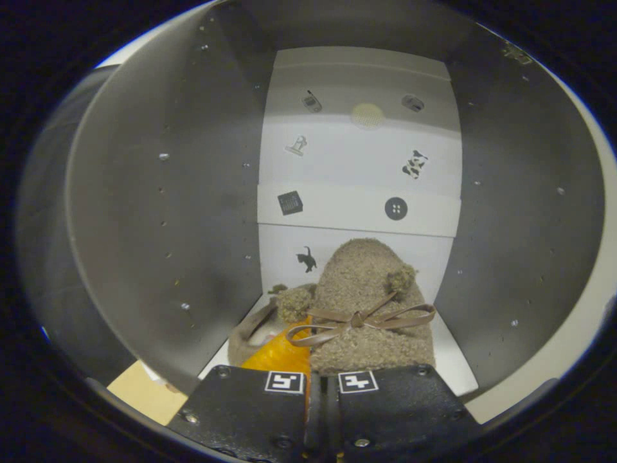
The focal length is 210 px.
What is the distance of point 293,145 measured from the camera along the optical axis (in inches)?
12.68

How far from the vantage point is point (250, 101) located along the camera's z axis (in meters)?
0.260

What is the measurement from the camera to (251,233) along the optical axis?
33.6 cm

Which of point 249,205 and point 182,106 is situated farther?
point 249,205

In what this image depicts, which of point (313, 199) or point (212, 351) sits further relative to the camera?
point (313, 199)

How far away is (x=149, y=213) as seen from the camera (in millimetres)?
138

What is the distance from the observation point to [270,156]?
0.331 m

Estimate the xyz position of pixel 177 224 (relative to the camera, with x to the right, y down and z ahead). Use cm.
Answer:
(-12.6, -0.9, 17.4)

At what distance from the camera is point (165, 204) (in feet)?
0.513

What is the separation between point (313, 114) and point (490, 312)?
43.8 cm

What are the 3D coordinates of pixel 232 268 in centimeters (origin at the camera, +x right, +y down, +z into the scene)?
(-11.0, 6.0, 28.4)

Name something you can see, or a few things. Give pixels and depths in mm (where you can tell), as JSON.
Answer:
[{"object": "white shoe cabinet", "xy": [159, 192], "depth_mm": 146}, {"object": "brown ribbon bow", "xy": [365, 317]}]

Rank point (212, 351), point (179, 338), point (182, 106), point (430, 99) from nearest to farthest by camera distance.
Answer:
point (182, 106)
point (179, 338)
point (212, 351)
point (430, 99)

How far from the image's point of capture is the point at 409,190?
1.002 ft

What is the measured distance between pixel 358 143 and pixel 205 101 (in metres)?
0.239

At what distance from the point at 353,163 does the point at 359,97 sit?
0.483ft

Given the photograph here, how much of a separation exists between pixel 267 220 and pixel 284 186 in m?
0.071

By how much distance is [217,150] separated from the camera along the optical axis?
0.718ft
